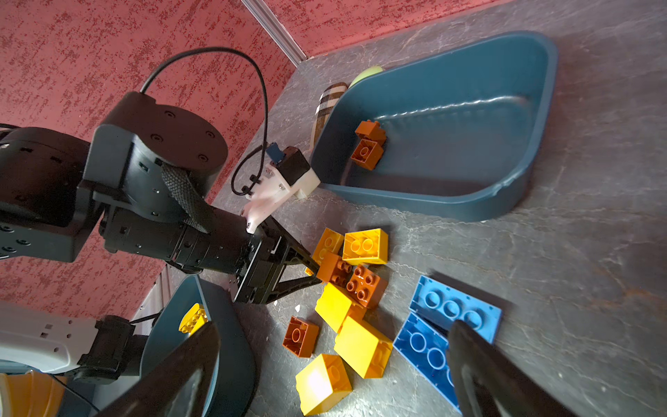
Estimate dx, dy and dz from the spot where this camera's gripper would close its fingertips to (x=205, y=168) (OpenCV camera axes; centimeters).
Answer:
(-8.3, -7.2, 6.4)

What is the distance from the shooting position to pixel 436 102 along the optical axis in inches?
11.67

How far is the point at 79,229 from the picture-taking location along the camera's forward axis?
6.27 inches

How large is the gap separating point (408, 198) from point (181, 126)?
18.3cm

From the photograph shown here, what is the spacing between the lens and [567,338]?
155 millimetres

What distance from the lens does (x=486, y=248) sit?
20.6cm

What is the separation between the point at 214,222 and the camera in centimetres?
21.4

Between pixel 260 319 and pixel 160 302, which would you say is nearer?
pixel 260 319

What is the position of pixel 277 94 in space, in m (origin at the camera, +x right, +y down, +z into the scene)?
(-0.172, -0.335, 0.781)

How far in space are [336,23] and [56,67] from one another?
24.28 inches

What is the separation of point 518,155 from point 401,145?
0.13 m

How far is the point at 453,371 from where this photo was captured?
8.6cm

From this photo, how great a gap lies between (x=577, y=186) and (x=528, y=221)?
0.04m

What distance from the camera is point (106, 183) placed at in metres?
0.16

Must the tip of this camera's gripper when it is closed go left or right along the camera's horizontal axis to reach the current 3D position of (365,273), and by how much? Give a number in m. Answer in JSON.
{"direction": "right", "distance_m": 0.040}

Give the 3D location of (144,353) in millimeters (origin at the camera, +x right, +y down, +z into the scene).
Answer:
(-310, 239, 392)

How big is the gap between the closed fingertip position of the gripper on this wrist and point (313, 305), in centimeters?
21.8

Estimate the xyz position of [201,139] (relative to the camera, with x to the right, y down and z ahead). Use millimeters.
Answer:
(-94, -43, 173)

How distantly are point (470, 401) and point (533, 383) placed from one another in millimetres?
23

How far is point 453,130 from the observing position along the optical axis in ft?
0.90

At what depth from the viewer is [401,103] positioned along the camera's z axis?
325 mm

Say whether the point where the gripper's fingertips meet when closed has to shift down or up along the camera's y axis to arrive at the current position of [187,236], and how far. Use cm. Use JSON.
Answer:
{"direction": "up", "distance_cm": 2.3}

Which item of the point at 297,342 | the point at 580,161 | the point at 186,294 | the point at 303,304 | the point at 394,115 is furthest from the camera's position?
the point at 186,294

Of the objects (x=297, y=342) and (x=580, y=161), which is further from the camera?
(x=297, y=342)

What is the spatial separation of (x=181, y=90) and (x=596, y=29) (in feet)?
2.56

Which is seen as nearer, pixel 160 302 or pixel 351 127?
pixel 351 127

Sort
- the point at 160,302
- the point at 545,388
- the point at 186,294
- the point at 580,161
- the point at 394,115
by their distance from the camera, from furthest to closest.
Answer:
1. the point at 160,302
2. the point at 186,294
3. the point at 394,115
4. the point at 580,161
5. the point at 545,388
